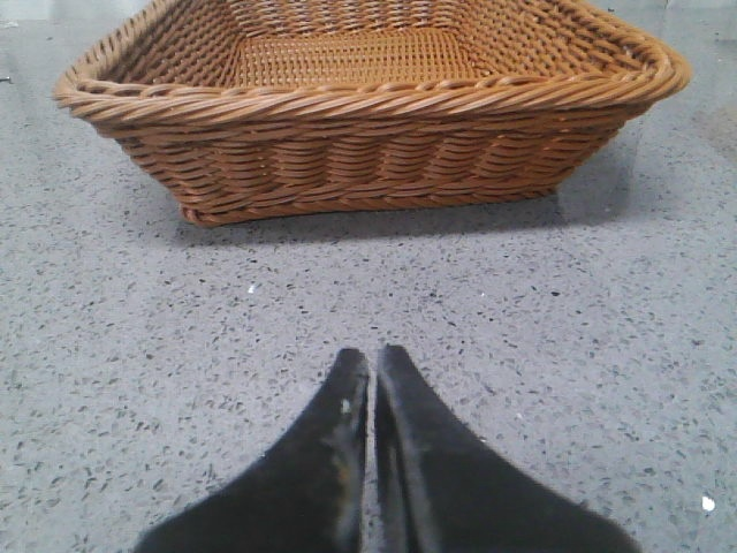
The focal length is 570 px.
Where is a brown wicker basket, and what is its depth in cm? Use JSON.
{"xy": [369, 138], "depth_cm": 21.2}
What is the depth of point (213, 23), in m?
0.41
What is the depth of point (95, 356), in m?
0.19
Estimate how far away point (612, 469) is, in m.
0.15
